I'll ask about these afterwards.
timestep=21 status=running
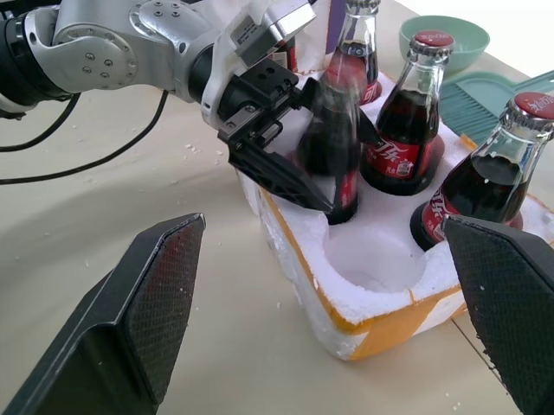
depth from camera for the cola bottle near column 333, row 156 23.3 cm
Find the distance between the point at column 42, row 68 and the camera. 22.7 cm
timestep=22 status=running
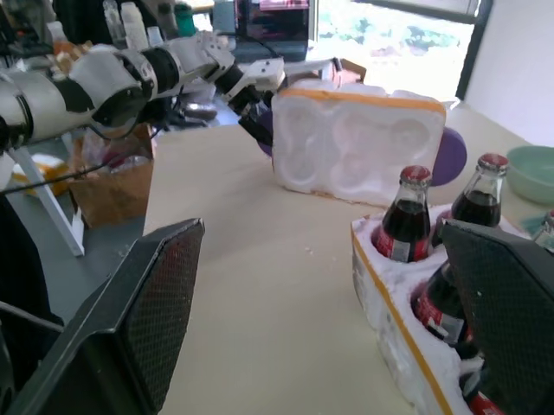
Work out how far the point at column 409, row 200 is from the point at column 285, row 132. 25.5 cm
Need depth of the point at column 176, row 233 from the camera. 8.0 cm
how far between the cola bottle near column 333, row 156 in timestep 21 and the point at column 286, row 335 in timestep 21 15.1 cm
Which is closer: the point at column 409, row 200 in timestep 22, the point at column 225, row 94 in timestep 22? the point at column 409, row 200 in timestep 22
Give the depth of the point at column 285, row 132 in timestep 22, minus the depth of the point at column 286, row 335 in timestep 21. 24.8 cm
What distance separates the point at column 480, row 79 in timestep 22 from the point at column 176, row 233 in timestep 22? 119.5 cm
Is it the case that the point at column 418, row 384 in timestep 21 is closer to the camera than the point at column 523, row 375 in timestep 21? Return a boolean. false
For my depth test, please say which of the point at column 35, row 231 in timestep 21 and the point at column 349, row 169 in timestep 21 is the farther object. the point at column 35, row 231 in timestep 21
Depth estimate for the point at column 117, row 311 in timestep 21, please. 5.7 cm
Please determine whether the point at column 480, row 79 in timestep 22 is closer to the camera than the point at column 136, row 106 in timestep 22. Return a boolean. false
